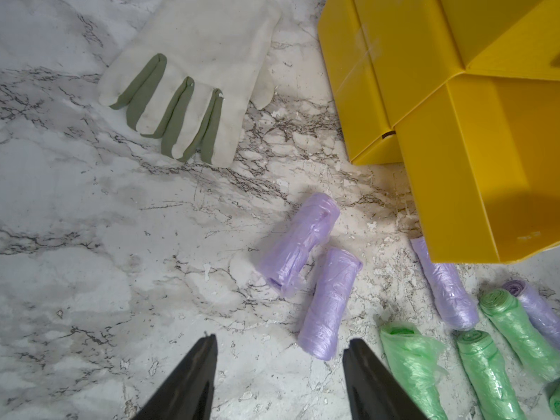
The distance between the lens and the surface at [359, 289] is 26.7 centimeters.
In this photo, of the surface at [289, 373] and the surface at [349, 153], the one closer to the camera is the surface at [289, 373].
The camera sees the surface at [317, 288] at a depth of 23.5 centimeters.
